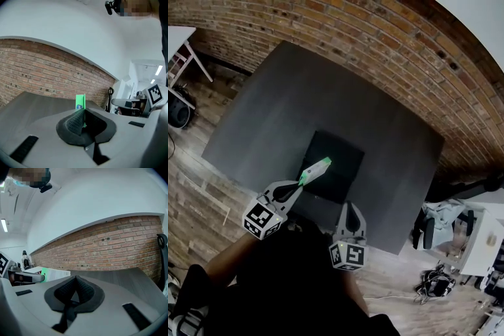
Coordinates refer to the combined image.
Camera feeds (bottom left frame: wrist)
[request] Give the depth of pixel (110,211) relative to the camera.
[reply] About 43.8 cm.
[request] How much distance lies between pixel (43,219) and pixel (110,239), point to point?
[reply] Close to 164.2 cm.
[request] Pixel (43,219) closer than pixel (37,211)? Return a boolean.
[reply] True
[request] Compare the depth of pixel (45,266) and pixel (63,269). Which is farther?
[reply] Pixel (45,266), by depth.
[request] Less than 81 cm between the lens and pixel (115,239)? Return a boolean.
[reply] True
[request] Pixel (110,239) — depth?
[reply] The depth is 61.5 cm.
